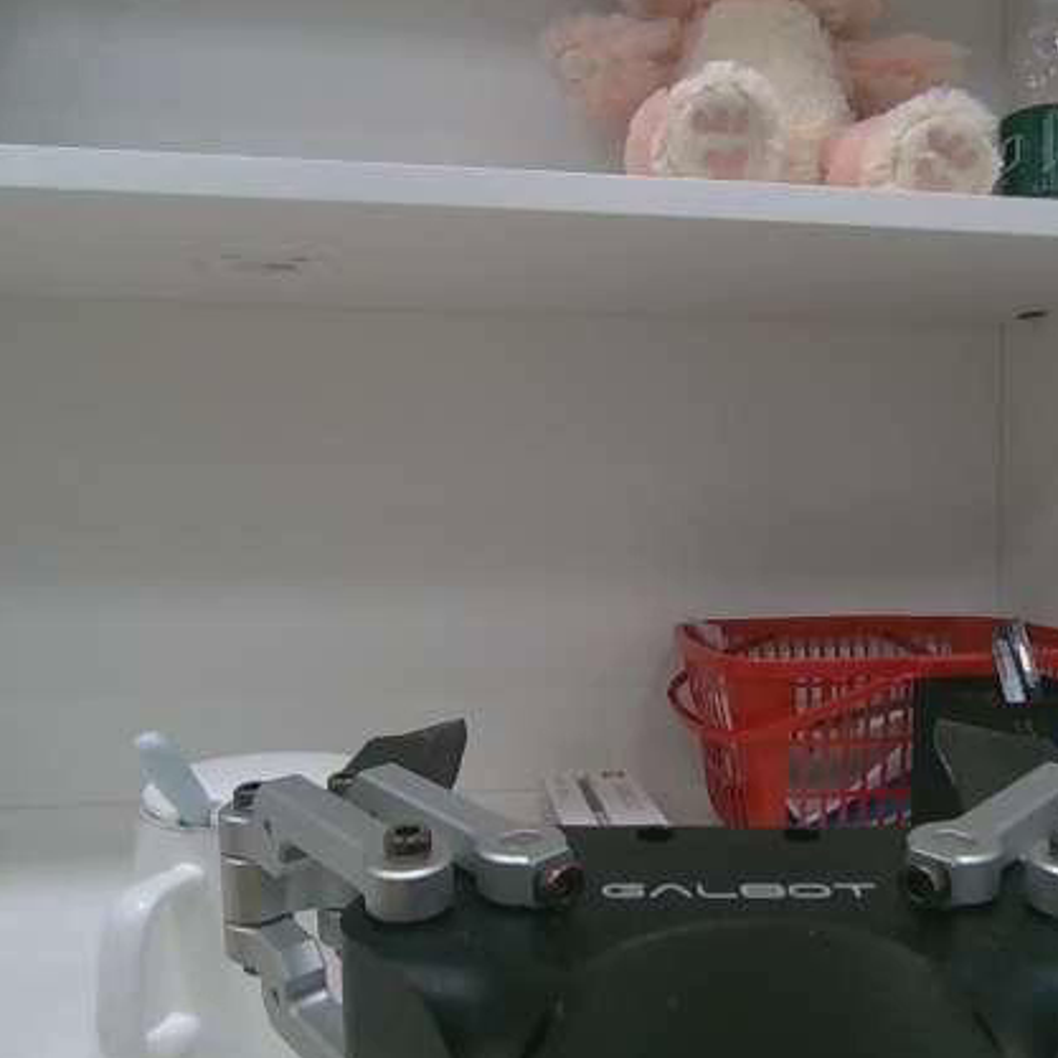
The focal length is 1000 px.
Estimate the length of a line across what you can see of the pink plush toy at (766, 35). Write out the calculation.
Actual span ≈ 23.6 cm
Edges: (560, 25), (955, 46)
Apparent span = √((955 - 560)² + (46 - 25)²) = 396 px
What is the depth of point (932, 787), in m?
0.495
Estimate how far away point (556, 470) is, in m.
0.680
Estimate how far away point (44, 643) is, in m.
0.632
